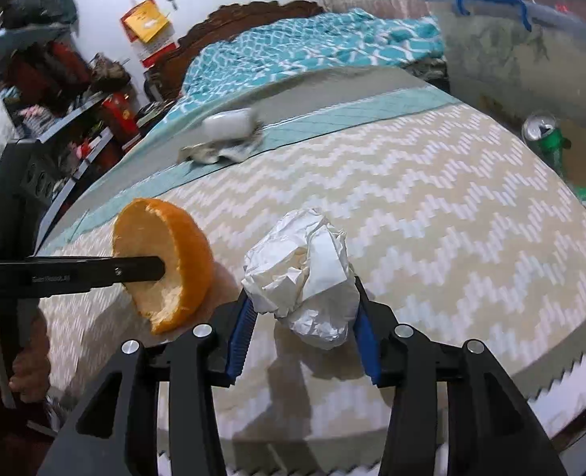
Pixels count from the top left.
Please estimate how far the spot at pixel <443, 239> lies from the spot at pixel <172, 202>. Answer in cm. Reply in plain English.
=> Straight line: 27.1 cm.
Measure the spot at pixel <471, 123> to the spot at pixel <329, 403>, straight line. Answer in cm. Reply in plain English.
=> Looks like 27.1 cm.
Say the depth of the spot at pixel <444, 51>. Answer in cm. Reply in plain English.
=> I'd estimate 35.7 cm.
